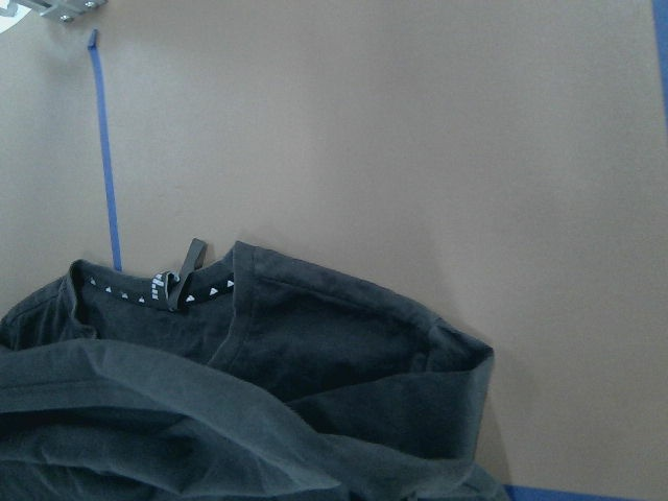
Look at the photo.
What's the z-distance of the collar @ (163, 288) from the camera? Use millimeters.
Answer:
I'd estimate 371mm.
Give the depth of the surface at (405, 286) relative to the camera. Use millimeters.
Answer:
290mm or so.
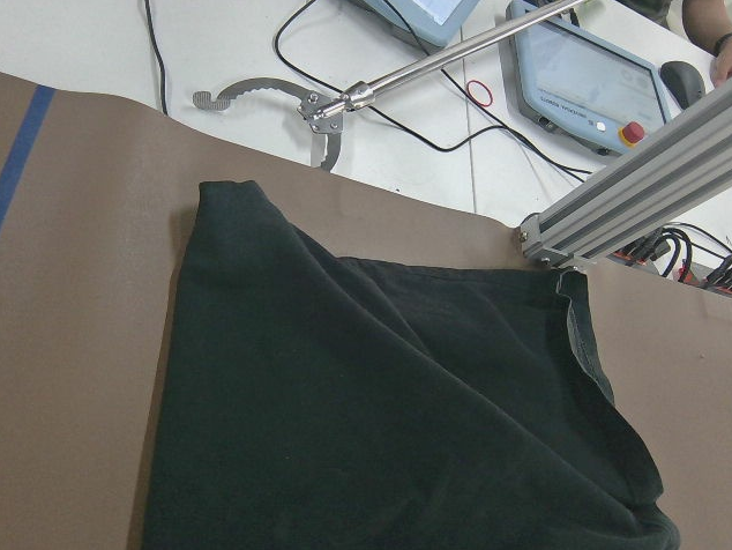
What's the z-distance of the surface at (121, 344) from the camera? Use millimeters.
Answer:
I'd estimate 294mm.
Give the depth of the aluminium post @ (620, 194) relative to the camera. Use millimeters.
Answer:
376mm or so.
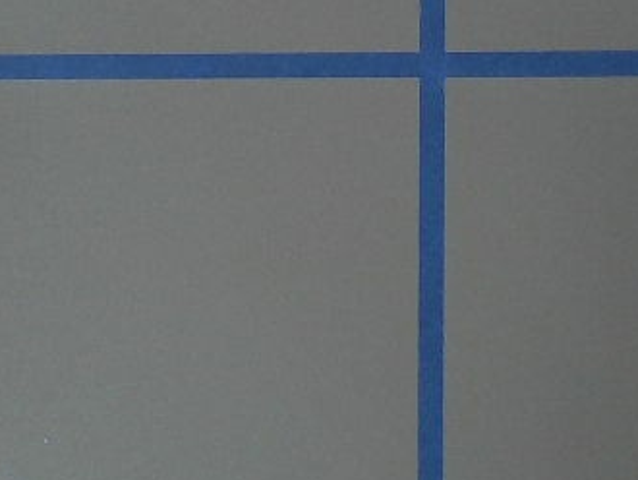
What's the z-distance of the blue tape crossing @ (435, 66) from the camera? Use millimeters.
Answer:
I'd estimate 346mm.
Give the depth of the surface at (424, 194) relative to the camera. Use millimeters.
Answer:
349mm or so.
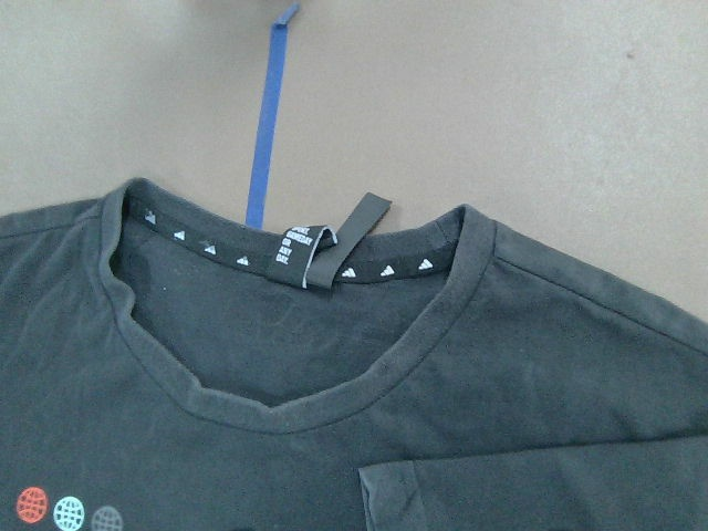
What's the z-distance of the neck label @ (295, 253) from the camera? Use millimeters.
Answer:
I'd estimate 257mm.
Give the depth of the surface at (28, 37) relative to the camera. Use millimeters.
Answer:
328mm or so.
